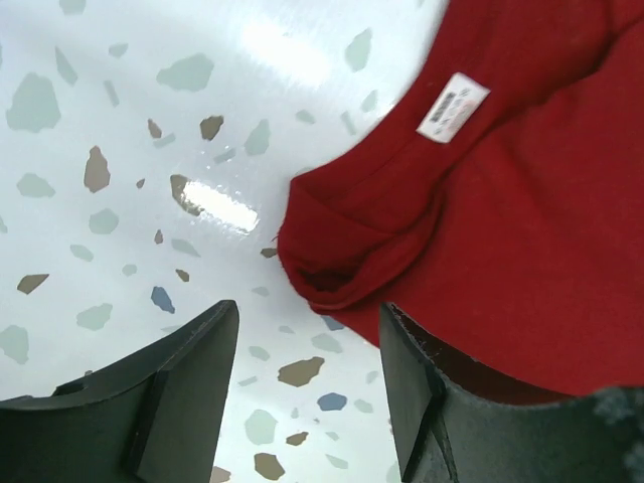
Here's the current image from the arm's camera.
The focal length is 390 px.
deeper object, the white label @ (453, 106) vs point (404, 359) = The white label @ (453, 106)
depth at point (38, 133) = 17.4 cm
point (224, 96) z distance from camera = 17.0 cm
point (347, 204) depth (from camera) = 17.9 cm
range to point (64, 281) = 19.4 cm
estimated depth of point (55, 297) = 19.6 cm
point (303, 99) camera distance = 17.0 cm
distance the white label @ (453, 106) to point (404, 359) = 11.1 cm
